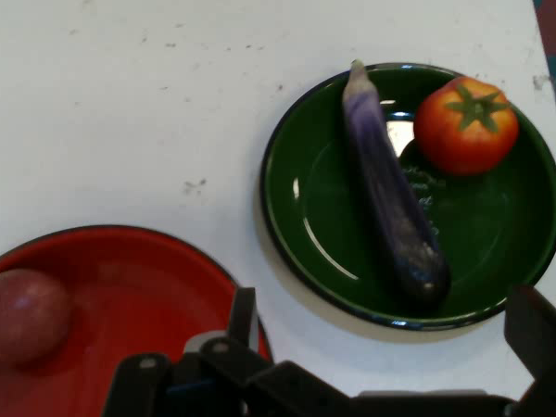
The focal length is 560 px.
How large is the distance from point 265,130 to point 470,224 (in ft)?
0.607

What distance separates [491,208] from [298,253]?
0.162 m

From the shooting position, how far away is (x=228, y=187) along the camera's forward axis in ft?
1.508

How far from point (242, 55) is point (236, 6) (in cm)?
6.2

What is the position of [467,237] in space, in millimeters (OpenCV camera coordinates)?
(146, 23, 436)

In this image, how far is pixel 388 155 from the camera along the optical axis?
16.73 inches

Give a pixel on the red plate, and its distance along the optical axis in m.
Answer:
[135,289], 0.416 m

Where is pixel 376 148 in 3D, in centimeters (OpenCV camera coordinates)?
(7.5, -4.6, 42.8)

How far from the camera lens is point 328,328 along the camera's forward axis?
0.408 metres

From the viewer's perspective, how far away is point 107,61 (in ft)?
1.704

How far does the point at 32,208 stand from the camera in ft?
1.490

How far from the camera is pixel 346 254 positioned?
16.86 inches

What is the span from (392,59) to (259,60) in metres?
0.123

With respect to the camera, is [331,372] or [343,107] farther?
[343,107]

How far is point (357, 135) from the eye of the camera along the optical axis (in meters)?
0.439

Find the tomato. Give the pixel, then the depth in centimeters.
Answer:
(466, 123), 41.1 centimeters

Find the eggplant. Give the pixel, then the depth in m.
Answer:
(392, 192), 0.410 m

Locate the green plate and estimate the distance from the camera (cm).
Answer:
[498, 233], 43.7 cm

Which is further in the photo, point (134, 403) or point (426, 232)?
point (426, 232)

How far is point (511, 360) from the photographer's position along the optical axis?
1.302 ft

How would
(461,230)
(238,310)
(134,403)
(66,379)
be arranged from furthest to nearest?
(461,230)
(66,379)
(238,310)
(134,403)
